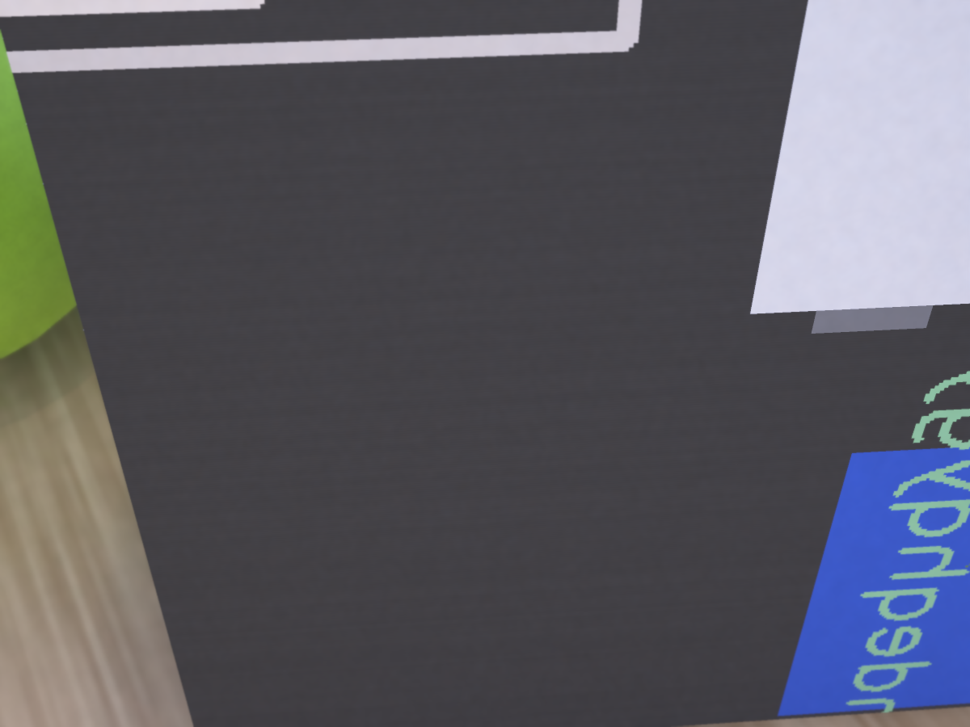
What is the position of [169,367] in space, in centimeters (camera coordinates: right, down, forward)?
(-3.1, 0.0, 12.3)

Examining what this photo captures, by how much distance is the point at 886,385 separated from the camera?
0.435 feet

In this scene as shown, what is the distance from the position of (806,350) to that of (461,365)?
0.117 feet

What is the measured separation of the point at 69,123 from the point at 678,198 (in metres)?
0.054

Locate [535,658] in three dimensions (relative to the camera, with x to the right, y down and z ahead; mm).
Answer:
(7, 38, 161)

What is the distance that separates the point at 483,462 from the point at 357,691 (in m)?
0.045

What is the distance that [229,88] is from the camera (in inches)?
4.08

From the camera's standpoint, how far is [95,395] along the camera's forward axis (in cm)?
22.6

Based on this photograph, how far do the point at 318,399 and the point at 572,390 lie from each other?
1.04 inches

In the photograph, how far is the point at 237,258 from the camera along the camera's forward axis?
115 millimetres

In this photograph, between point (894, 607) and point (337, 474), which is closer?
point (337, 474)

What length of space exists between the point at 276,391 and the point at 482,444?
23 mm

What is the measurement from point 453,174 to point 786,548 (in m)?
0.067

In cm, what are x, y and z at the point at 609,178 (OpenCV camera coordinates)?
(1.1, -1.7, 11.2)

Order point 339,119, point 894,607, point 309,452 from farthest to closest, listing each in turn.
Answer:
point 894,607, point 309,452, point 339,119

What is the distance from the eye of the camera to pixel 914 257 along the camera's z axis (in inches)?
4.77

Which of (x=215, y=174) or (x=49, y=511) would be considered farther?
(x=49, y=511)

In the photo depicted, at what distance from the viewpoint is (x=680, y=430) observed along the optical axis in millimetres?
135

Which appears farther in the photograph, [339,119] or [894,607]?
[894,607]

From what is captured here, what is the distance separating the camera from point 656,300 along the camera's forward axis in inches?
4.82

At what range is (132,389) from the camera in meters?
0.125

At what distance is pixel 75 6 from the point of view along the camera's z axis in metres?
0.098

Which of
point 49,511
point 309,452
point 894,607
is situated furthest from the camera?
point 49,511
